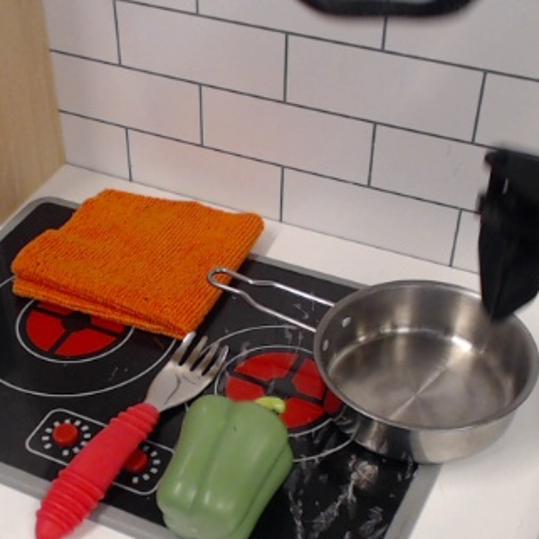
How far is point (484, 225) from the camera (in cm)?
39.7
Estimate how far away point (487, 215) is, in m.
0.393
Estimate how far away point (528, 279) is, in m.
0.421
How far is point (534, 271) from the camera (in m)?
0.420
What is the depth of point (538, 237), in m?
0.389
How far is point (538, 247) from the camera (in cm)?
39.2
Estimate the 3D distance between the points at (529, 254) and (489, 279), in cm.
1.9
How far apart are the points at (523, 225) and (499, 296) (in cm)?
3.4
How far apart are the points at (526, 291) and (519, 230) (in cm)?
4.2
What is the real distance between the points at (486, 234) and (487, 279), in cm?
2.2
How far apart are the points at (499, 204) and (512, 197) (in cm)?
0.6
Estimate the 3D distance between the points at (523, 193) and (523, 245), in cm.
2.9
